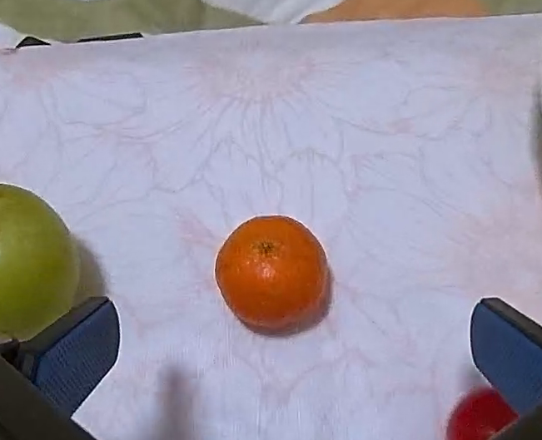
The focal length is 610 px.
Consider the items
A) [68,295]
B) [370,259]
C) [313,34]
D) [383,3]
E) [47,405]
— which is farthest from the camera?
[383,3]

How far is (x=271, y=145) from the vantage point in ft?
0.792

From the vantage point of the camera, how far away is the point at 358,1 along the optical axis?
50.4 centimetres

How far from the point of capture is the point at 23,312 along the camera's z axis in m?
0.180

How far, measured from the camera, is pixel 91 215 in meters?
0.230

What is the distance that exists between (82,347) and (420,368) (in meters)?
0.122

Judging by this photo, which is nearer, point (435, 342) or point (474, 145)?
point (435, 342)

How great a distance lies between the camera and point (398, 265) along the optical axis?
0.216 m

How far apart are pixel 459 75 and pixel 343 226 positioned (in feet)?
0.293

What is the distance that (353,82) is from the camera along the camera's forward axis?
0.834 ft

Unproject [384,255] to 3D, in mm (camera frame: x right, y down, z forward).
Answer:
(40, 13, 218)

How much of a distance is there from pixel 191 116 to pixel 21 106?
0.258 feet

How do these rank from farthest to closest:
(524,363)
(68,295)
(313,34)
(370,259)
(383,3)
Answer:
(383,3)
(313,34)
(370,259)
(68,295)
(524,363)

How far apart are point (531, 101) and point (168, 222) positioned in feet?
0.519

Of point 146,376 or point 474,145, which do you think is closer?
point 146,376

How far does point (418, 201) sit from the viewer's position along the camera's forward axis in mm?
227

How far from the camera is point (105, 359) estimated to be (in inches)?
4.94

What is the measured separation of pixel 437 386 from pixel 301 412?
4.5cm

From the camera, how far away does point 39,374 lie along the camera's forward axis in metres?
0.099

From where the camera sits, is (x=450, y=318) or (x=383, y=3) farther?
(x=383, y=3)

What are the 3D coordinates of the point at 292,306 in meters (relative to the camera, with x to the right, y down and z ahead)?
(0.007, 0.027, 0.193)

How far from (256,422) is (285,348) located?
0.027 meters

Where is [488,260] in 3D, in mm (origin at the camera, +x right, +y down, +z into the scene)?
(78, 16, 215)
